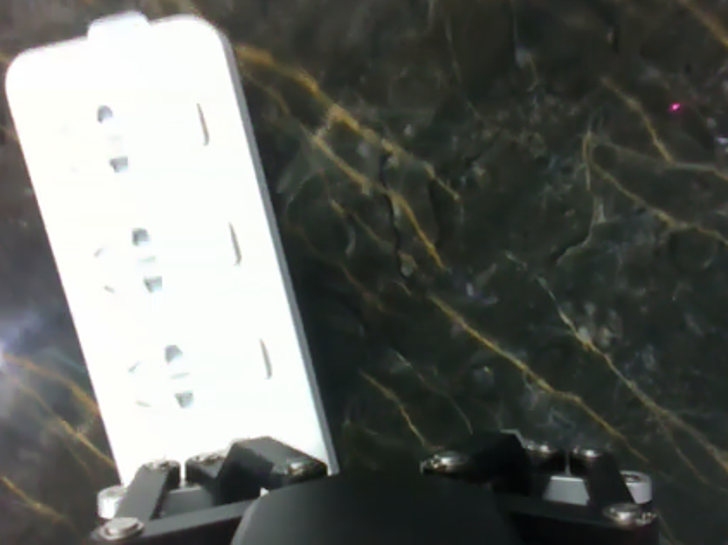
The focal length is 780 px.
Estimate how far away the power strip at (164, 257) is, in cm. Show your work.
Actual span ~ 7.6 cm
Edge pixels: (62, 284), (276, 229)
Span in pixels = sqrt((276 - 62)**2 + (284 - 229)**2) = 221 px
Distance = focal length * actual span / span in pixels = 780 * 7.6 / 221 = 26.8 cm
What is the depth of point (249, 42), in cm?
29.0
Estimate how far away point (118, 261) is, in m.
0.270
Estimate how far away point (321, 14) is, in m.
0.290
